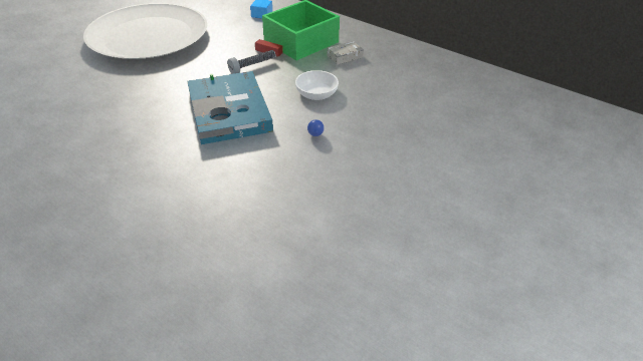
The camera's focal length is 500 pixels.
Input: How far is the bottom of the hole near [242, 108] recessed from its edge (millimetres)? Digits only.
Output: 7
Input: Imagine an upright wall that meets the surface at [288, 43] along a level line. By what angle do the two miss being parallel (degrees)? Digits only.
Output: 0
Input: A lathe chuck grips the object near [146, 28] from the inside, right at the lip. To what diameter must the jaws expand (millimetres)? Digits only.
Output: 232
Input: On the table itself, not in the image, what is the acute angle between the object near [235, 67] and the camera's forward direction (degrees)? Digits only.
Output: 56
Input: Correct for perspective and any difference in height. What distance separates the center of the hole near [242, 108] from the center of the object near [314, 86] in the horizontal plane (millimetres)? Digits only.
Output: 149
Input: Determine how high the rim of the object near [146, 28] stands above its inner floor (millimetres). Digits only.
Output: 16
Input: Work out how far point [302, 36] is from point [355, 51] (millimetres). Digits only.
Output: 104
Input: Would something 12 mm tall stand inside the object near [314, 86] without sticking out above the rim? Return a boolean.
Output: true
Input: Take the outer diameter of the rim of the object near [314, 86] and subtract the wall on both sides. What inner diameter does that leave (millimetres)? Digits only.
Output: 71
